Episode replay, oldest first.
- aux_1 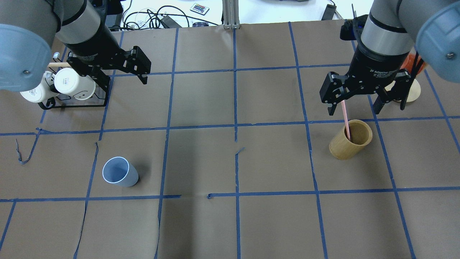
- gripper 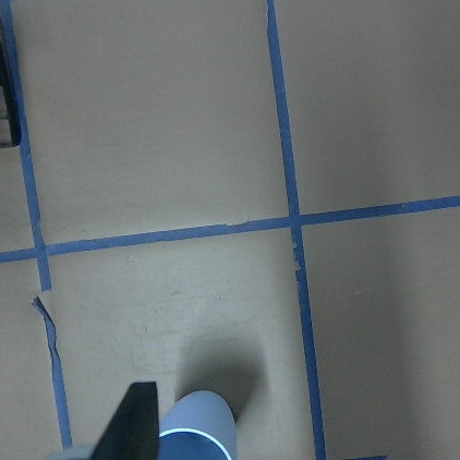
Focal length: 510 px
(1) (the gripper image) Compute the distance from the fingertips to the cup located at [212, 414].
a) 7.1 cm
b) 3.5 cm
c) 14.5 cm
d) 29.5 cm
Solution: d) 29.5 cm
